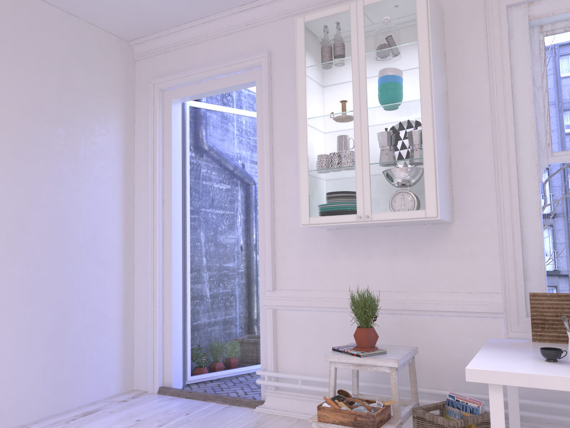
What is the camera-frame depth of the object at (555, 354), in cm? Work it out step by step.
Edge pixels: (540, 351), (567, 353)
True span parallel to the image plane: about 10.8 cm
Span in the image = sqrt((567 - 540)^2 + (353 - 351)^2) = 27 px
Focal length: about 490 px
Depth = focal length * true span / span in the image = 490 * 10.8 / 27 = 196.0 cm
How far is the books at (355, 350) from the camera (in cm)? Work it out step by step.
Edge pixels: (335, 346), (384, 353)
True span parallel to the image plane: about 27.1 cm
Span in the image = sqrt((384 - 335)^2 + (353 - 346)^2) = 49 px
Depth = focal length * true span / span in the image = 490 * 27.1 / 49 = 271.0 cm
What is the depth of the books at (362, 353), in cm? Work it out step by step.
Edge pixels: (332, 350), (386, 353)
True span parallel to the image plane: about 29.1 cm
Span in the image = sqrt((386 - 332)^2 + (353 - 350)^2) = 54 px
Depth = focal length * true span / span in the image = 490 * 29.1 / 54 = 264.1 cm
